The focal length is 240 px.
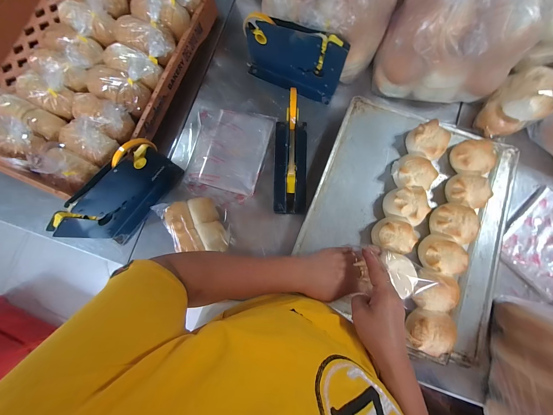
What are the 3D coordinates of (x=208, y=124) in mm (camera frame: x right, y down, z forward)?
(-161, -194, 562)

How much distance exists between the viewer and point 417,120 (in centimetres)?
51.7

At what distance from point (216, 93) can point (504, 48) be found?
0.569 m

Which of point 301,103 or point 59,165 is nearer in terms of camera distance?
point 59,165

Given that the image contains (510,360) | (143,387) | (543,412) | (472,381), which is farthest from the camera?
(472,381)

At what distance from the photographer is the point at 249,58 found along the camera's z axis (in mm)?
576

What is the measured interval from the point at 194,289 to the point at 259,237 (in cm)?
22.8

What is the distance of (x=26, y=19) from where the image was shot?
24.85 inches

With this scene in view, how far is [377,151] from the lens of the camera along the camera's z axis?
20.47 inches

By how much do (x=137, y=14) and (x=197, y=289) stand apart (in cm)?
61.6

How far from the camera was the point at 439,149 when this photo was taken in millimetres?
472

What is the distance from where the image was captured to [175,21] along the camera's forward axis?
52.2 centimetres

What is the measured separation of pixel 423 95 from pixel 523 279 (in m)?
0.438

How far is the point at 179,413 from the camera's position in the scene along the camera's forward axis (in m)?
0.148

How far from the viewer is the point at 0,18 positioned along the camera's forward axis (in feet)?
1.933

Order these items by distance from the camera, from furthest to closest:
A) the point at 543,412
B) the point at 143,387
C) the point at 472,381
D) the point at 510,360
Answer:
the point at 472,381, the point at 510,360, the point at 543,412, the point at 143,387

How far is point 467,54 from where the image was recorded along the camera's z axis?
407 mm

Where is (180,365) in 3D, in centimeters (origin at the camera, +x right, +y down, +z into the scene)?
(-6.9, 11.4, 17.1)

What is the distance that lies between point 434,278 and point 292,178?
0.309 m

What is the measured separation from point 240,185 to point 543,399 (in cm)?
62.3

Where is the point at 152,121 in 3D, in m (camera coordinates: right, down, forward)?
(-0.276, -0.190, 0.529)

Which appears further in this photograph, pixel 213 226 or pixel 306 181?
pixel 306 181
